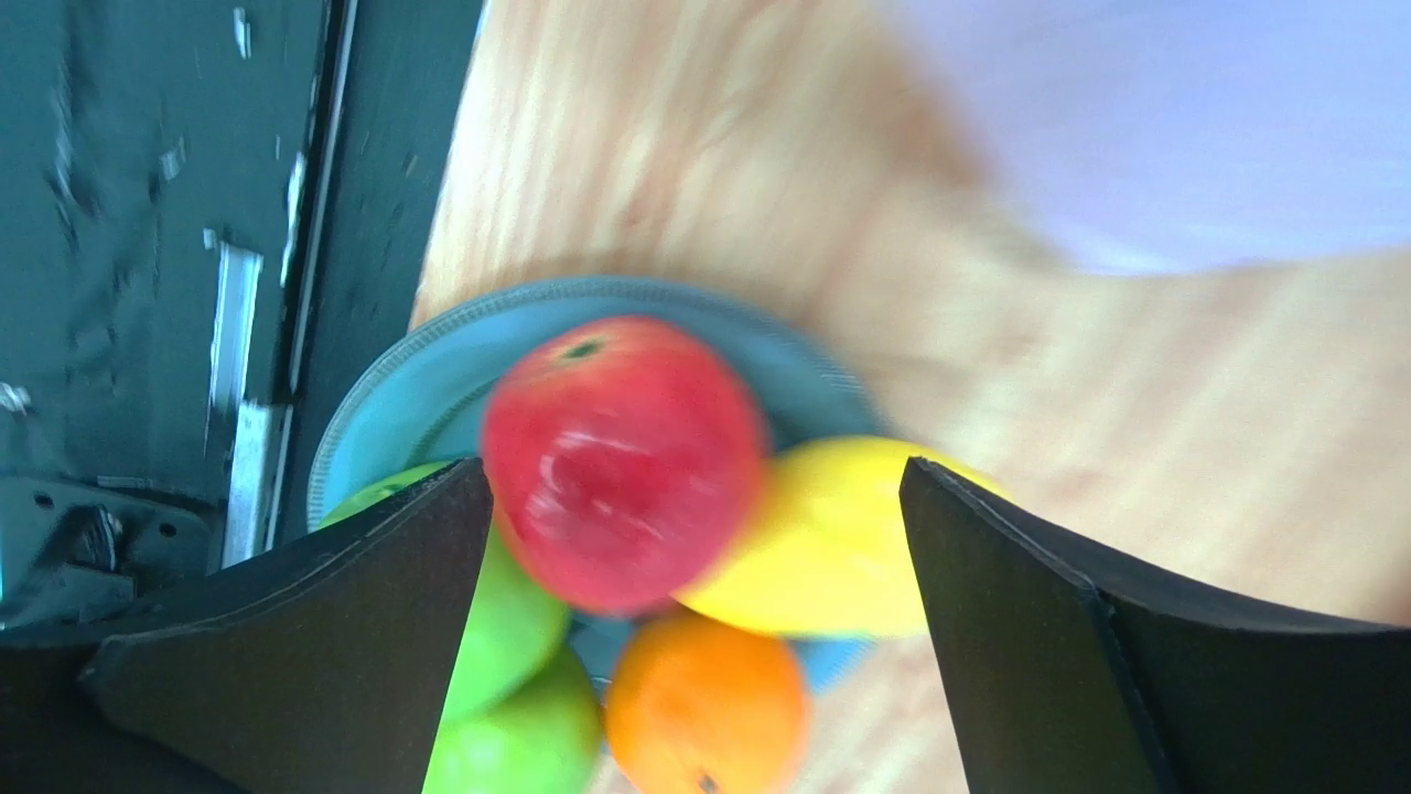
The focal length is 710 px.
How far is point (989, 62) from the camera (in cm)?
21.2
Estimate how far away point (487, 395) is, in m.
0.24
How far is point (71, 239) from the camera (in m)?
0.21
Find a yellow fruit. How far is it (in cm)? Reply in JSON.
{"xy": [816, 575], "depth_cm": 21.0}
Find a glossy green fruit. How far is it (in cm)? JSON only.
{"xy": [516, 751], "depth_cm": 22.8}
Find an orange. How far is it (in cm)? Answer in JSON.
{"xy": [708, 690], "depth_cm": 23.2}
